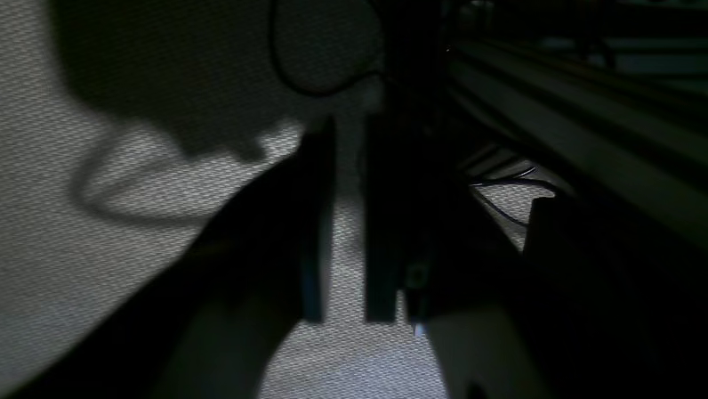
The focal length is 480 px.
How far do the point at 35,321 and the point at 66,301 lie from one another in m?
0.057

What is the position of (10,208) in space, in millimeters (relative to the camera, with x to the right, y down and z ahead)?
(-423, 11, 600)

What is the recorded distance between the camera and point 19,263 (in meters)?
0.630

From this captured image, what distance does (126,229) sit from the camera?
616 mm

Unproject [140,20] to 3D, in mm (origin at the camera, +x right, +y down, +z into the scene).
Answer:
(-231, -194, 524)

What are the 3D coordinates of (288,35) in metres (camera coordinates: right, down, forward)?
(-0.072, -0.183, 0.535)

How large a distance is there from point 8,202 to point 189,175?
0.225 m

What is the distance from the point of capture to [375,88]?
0.558 meters

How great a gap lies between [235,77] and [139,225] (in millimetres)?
228

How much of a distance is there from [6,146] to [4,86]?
0.071 metres

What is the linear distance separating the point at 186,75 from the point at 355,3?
0.676 ft

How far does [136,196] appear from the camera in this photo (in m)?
0.600

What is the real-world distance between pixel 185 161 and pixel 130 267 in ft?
0.555

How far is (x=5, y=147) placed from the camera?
0.571m

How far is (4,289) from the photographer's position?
0.644 metres

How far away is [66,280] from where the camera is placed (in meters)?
0.641

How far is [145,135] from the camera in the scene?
1.874 ft

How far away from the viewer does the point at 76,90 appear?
549 millimetres
